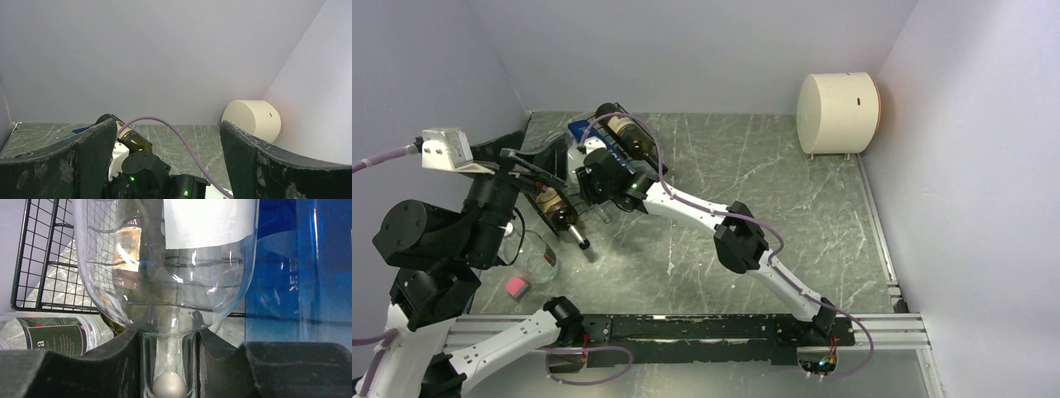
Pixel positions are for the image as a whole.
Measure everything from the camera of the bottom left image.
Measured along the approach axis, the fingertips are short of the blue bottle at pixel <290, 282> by 8 centimeters.
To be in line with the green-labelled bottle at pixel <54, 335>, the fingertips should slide 15 centimeters left.
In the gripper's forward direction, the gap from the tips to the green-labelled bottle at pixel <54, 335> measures 2 centimeters.
